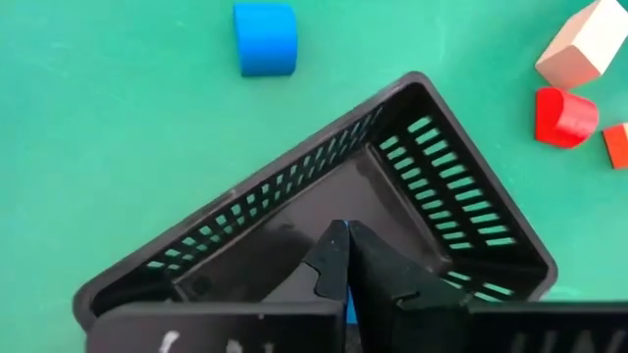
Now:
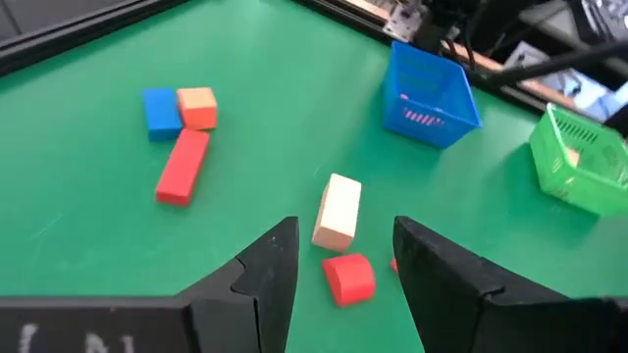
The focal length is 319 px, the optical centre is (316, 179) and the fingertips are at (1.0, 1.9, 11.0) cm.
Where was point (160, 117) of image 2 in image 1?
out of view
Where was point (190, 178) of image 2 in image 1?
out of view
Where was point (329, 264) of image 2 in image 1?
[558, 93]
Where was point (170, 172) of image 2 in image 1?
out of view
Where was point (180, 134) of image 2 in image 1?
out of view
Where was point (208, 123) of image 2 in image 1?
out of view
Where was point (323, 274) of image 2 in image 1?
[534, 103]
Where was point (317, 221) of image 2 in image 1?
[556, 40]
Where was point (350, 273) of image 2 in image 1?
[576, 113]
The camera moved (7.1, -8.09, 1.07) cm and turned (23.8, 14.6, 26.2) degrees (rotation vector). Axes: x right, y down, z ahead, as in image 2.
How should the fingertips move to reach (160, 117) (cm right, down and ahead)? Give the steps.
In image 1: out of view, so can't triangulate
Depth by eye ~ 30.0 cm
Right of the camera = (x - centre x) * depth / focal length = (160 - 316) * 30.0 / 319 = -14.7 cm
Down from the camera = (y - centre y) * depth / focal length = (117 - 179) * 30.0 / 319 = -5.8 cm
Offset = (right, down, depth) - fingertips = (-14.7, -5.8, 30.0) - (1.0, 1.9, 11.0) = (-15.7, -7.7, 19.0) cm
Between the fingers? no
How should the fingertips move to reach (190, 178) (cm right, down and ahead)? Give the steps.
In image 1: out of view, so can't triangulate
Depth by eye ~ 26.3 cm
Right of the camera = (x - centre x) * depth / focal length = (190 - 316) * 26.3 / 319 = -10.4 cm
Down from the camera = (y - centre y) * depth / focal length = (178 - 179) * 26.3 / 319 = -0.1 cm
Offset = (right, down, depth) - fingertips = (-10.4, -0.1, 26.3) - (1.0, 1.9, 11.0) = (-11.4, -2.0, 15.3) cm
Between the fingers? no
